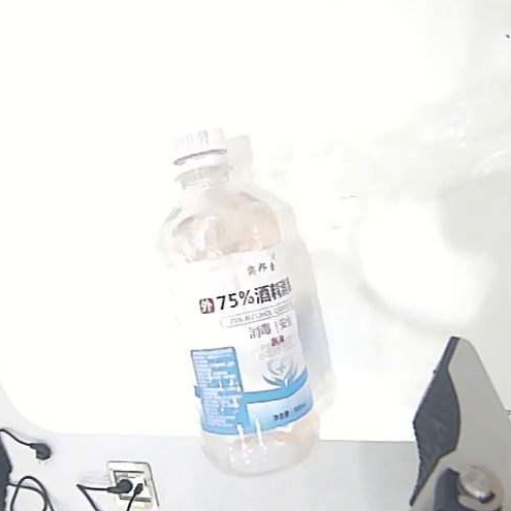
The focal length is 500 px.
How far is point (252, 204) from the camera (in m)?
0.26
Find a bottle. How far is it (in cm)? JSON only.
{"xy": [221, 244], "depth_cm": 24.3}
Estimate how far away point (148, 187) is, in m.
0.30
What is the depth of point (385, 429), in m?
0.29
